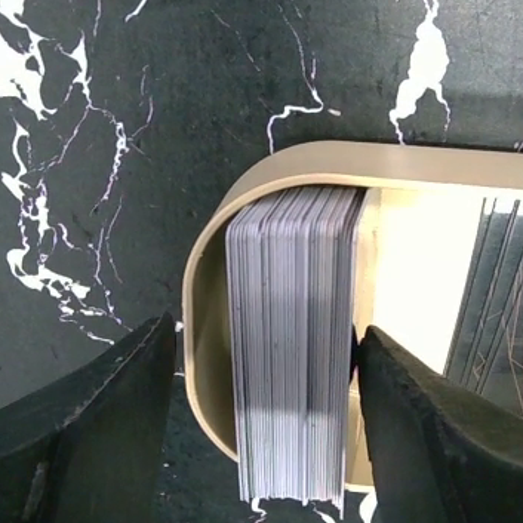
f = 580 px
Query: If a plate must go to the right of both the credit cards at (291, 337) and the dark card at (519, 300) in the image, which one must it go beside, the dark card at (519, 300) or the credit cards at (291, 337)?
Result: the dark card
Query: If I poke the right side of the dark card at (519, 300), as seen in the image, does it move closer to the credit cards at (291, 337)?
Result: yes
